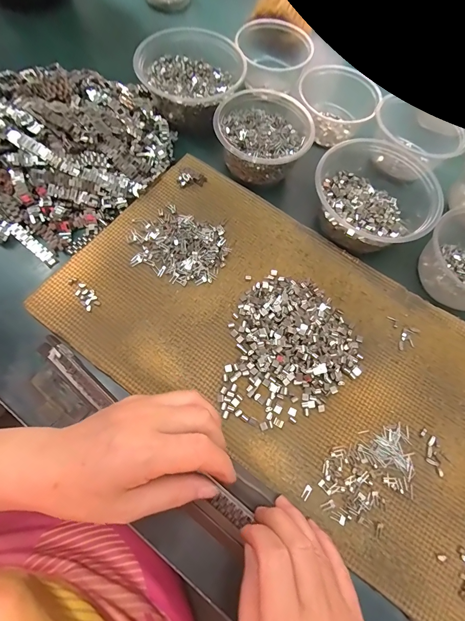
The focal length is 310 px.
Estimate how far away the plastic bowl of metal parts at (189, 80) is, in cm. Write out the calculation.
Edge pixels: (134, 71), (247, 71)
Actual span ≈ 14.9 cm
Apparent span = 247 - 134 = 113 px
Depth = focal length * actual span / apparent span = 310 * 14.9 / 113 = 40.9 cm
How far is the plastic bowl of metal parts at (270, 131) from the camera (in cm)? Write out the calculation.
Edge pixels: (213, 130), (315, 130)
Actual span ≈ 12.5 cm
Apparent span = 315 - 213 = 102 px
Depth = focal length * actual span / apparent span = 310 * 12.5 / 102 = 38.0 cm
